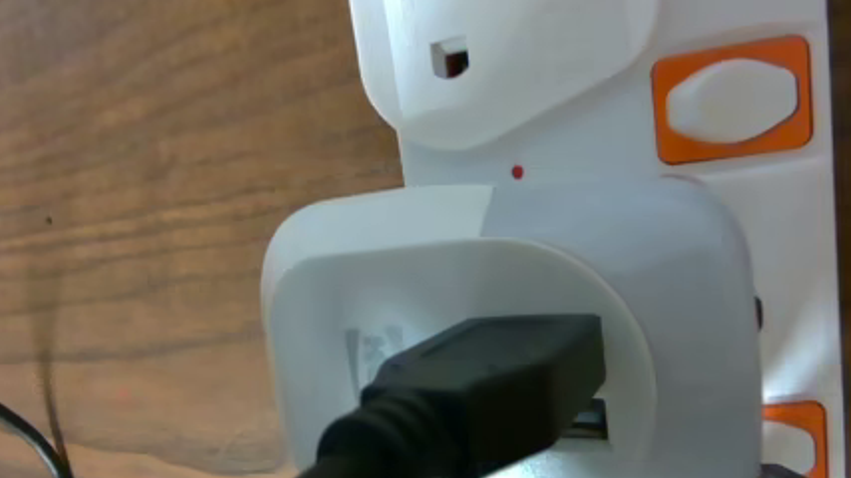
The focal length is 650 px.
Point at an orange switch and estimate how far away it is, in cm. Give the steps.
Location: (758, 68)
Opposite edges: (654, 111), (810, 89)
Size in pixels = sqrt((810 - 654)^2 + (111 - 89)^2) = 158 px
Physical size ≈ 2.1 cm
Depth = focal length * physical size / size in pixels = 650 * 2.1 / 158 = 8.6 cm
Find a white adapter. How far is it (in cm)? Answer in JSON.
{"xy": [399, 261], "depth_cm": 8.0}
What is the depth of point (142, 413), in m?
0.192
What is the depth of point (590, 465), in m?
0.075
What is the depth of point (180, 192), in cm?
16.7
